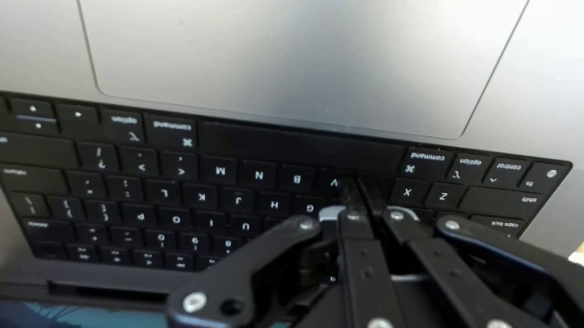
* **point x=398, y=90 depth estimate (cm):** 14
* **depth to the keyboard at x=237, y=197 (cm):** 17
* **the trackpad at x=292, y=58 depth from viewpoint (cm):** 13
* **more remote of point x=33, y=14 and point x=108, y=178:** point x=108, y=178
